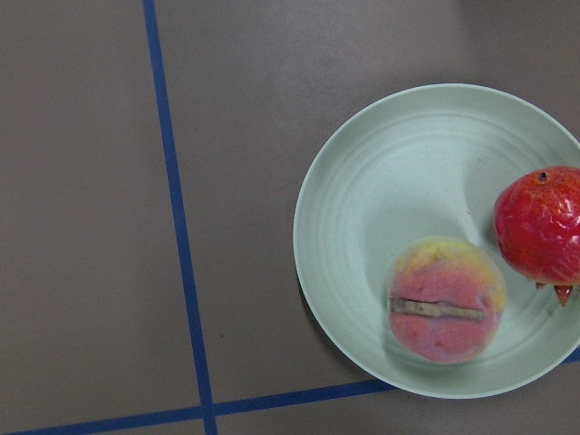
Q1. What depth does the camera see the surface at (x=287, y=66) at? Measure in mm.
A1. 349

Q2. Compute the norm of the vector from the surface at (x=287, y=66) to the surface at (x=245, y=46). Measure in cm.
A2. 4.1

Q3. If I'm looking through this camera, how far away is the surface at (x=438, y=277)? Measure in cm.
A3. 25.9

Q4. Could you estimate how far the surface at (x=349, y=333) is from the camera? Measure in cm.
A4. 31.3

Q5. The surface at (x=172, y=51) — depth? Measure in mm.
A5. 358

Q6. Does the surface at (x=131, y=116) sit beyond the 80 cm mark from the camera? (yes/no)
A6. no

